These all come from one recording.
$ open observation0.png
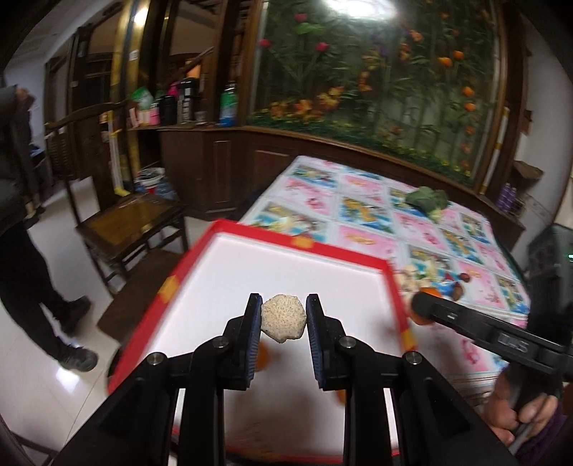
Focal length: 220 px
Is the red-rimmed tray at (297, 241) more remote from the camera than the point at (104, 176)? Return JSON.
{"answer": false}

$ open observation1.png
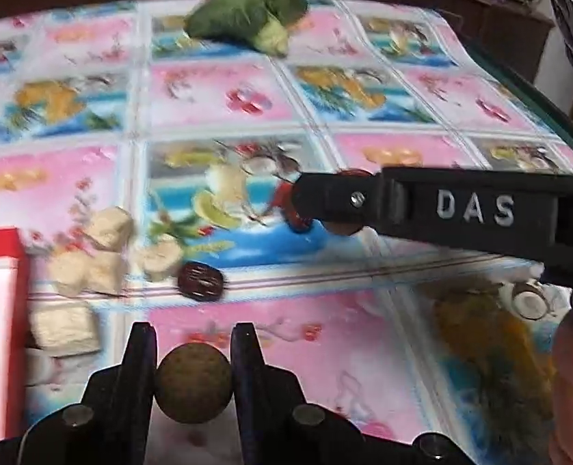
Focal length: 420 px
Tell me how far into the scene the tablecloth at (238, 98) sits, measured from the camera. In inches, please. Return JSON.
{"answer_in": 14.4}

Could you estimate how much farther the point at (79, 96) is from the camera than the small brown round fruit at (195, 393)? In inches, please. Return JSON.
{"answer_in": 9.8}

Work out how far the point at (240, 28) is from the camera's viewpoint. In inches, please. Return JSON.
{"answer_in": 17.3}

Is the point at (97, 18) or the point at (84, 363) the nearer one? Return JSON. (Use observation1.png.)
{"answer": "point at (84, 363)"}

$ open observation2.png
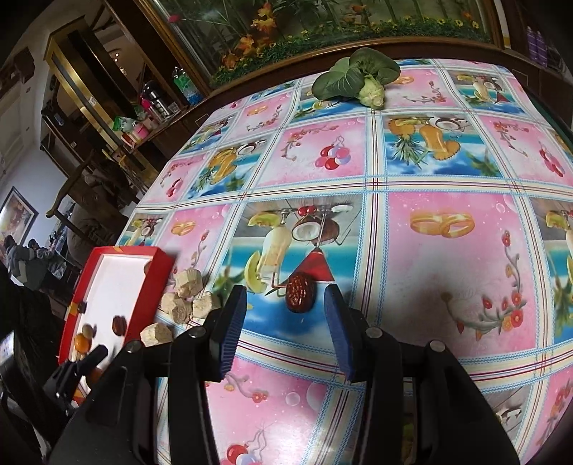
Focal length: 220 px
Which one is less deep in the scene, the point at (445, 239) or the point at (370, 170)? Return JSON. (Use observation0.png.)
{"answer": "point at (445, 239)"}

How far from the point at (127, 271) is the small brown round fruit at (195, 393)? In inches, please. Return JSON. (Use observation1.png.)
{"answer_in": 5.2}

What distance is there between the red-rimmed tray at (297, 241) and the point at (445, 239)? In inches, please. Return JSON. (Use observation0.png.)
{"answer_in": 16.4}

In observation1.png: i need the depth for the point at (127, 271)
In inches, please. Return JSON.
{"answer_in": 8.5}

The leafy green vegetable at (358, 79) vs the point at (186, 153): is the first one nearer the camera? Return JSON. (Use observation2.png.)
{"answer": true}

